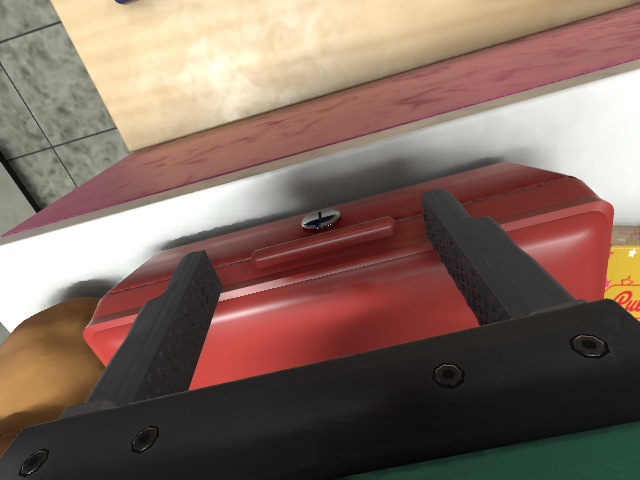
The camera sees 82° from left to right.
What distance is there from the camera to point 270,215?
9.24 inches

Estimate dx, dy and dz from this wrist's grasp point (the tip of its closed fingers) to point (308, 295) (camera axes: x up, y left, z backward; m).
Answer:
(-0.024, 0.003, -0.012)

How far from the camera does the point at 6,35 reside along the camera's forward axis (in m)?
1.15

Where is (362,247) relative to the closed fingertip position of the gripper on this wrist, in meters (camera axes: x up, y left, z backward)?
(-0.002, -0.021, -0.017)

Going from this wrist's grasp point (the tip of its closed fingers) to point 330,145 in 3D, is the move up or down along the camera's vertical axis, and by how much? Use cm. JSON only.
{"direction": "up", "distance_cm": 6.1}

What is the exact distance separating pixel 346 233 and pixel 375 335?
0.166 feet

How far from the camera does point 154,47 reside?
0.40m

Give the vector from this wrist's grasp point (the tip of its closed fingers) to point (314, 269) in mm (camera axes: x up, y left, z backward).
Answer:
(-12, 1, -12)

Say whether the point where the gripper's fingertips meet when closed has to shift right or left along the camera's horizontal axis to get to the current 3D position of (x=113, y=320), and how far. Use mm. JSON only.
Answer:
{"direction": "left", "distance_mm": 95}

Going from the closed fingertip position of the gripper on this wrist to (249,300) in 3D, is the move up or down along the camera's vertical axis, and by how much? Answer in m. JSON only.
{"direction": "down", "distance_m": 0.026}

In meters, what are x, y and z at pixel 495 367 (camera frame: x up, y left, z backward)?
(-0.019, -0.026, -0.056)

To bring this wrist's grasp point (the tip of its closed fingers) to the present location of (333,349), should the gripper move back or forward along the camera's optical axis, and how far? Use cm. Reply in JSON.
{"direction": "forward", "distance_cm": 2.6}

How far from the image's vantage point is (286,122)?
352 mm

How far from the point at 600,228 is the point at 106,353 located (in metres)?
0.23

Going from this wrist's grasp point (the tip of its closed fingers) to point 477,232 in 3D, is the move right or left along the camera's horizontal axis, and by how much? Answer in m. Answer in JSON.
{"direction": "right", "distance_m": 0.048}

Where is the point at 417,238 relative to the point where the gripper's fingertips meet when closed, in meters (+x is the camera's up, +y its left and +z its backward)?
(0.002, -0.045, -0.011)

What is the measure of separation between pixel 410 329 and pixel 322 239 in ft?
0.20

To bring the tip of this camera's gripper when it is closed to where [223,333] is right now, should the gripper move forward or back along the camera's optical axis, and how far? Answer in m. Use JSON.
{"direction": "forward", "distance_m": 0.019}

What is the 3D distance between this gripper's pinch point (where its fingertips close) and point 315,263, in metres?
0.02

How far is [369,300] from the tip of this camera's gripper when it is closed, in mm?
38
